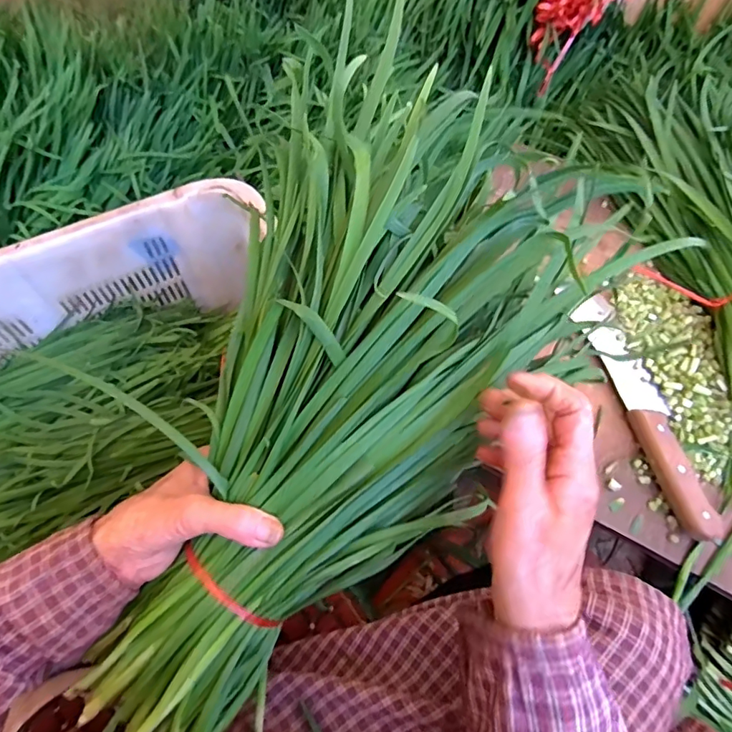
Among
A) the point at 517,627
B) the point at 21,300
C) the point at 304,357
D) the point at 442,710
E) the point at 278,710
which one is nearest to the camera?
the point at 517,627

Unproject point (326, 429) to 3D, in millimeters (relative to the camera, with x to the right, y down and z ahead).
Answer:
(-25, 39, 310)

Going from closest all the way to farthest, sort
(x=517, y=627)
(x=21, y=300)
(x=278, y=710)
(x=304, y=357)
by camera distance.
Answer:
(x=517, y=627) < (x=304, y=357) < (x=278, y=710) < (x=21, y=300)

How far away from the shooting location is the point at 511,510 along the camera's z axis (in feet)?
0.853

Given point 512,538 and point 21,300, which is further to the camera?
point 21,300

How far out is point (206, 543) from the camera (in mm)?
326

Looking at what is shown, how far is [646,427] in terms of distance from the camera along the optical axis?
0.477 metres

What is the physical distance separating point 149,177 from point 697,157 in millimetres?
732

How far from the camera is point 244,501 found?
319mm

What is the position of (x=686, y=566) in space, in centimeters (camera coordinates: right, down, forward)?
(27.8, 17.3, 44.0)

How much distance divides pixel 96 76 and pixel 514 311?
2.429ft

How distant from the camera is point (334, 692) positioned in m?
0.381

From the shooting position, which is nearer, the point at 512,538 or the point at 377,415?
the point at 512,538

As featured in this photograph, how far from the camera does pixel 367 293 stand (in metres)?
0.306

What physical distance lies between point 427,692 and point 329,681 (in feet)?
0.246

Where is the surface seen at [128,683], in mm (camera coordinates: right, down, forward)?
(-152, 202, 321)

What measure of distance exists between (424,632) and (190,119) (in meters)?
0.780

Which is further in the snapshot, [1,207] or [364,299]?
[1,207]

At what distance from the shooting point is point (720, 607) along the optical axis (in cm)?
66.5

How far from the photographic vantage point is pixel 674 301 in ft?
1.803

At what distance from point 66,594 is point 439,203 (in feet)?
1.065

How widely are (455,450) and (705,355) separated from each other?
0.337 metres

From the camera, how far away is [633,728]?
33.7 centimetres
